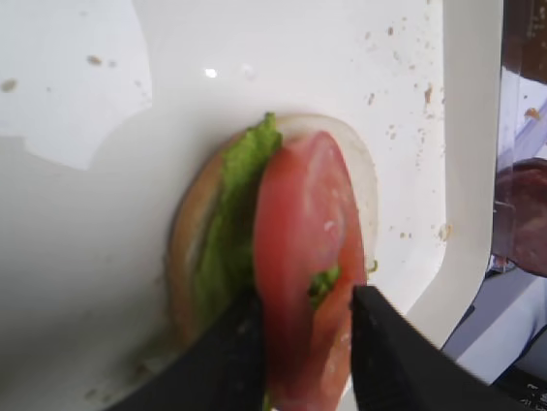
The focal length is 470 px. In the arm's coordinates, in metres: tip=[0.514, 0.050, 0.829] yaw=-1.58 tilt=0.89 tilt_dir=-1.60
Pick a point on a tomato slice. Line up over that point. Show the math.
Tomato slice: pixel (308, 228)
Where the gripper would land: (311, 319)
Error right in the image ≈ -0.001 m
Error up in the image ≈ 0.026 m
Image right, in the arm's axes = (cos(yaw), sin(yaw)) = (cos(-1.58), sin(-1.58)) = (-0.009, -1.000)
Image up, in the arm's axes = (-sin(yaw), cos(yaw)) = (1.000, -0.009)
Move = error right × image right + error up × image up = -0.001 × (-0.009, -1.000) + 0.026 × (1.000, -0.009) = (0.026, 0.001) m
New position = tip + move = (0.514, 0.050) + (0.026, 0.001) = (0.540, 0.051) m
Distance to move = √(0.026² + 0.001²) = 0.026 m
Lined up before moving (within 0.02 m)? 0.026 ≥ 0.02, so no
